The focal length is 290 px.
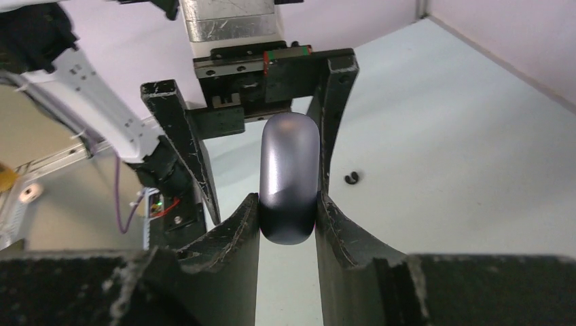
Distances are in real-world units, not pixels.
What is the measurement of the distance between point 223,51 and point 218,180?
47.7 cm

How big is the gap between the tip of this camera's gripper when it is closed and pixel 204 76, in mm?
102

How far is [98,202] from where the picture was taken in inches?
27.09

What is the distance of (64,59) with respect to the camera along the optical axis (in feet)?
1.25

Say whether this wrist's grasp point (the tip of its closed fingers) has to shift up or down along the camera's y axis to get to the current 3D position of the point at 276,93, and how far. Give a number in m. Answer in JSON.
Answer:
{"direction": "up", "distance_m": 0.070}

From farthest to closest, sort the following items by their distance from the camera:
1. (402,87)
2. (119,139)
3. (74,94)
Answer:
1. (402,87)
2. (119,139)
3. (74,94)

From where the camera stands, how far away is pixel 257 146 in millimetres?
668

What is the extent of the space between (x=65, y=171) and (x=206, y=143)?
42.4cm

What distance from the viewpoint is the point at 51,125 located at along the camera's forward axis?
2.595 ft

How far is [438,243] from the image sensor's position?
0.45 m

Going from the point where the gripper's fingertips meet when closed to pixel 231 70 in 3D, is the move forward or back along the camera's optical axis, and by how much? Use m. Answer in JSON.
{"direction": "forward", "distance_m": 0.042}

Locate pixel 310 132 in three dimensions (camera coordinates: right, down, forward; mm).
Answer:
(9, -14, 126)

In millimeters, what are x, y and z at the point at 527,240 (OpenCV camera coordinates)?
(341, 110, 416)

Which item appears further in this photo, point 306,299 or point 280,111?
point 306,299

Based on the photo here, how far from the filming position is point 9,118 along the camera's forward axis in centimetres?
74.9

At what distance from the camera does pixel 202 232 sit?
56.3 centimetres

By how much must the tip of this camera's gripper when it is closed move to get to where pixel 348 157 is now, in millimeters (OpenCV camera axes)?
(117, -31, 435)

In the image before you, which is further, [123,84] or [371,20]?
[371,20]

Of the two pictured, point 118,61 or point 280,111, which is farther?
point 118,61

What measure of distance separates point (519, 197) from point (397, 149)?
0.675 ft

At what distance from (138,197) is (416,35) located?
2.622ft

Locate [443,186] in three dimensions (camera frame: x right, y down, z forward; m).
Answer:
(0.263, 0.038, 0.498)

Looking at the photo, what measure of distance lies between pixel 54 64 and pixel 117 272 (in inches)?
18.29

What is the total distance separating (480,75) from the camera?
62.8 cm

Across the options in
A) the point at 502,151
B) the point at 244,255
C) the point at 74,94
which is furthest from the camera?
the point at 502,151

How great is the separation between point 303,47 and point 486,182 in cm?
44.5

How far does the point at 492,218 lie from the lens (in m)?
0.45
